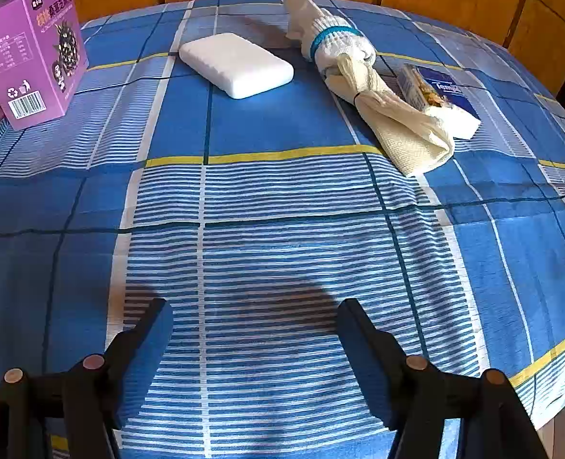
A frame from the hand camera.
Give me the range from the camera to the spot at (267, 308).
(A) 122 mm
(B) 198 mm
A
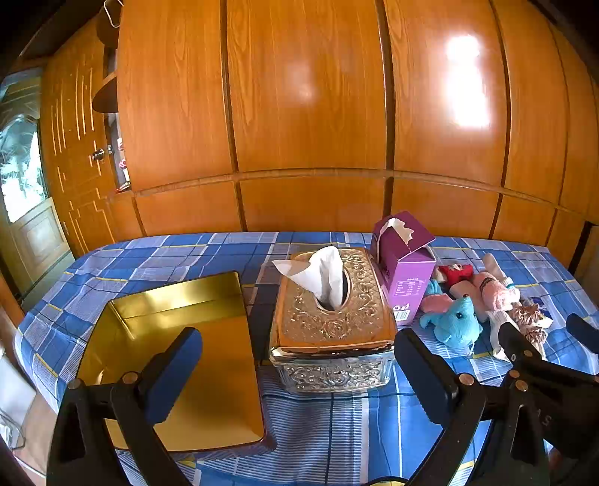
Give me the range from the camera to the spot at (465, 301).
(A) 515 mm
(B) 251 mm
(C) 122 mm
B
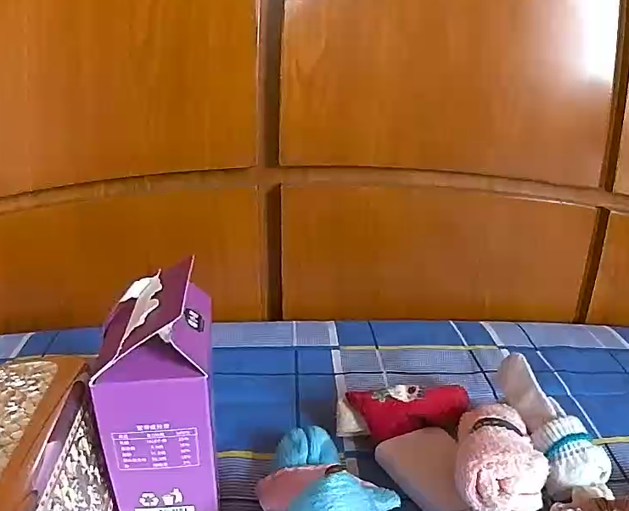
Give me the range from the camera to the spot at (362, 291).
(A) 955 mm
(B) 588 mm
B
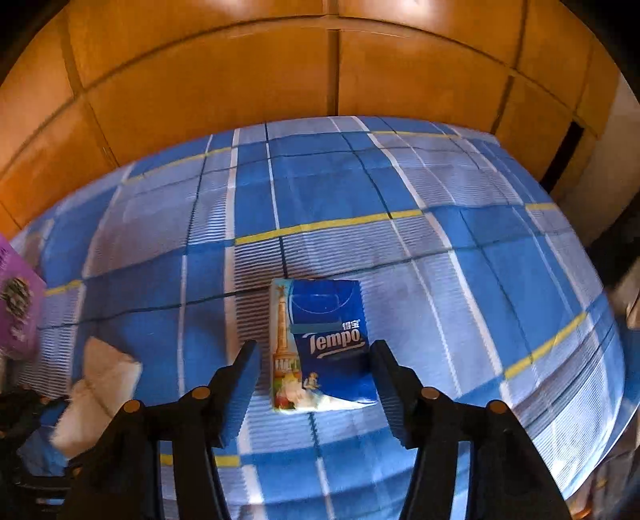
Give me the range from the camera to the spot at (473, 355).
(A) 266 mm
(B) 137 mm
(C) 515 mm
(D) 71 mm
B
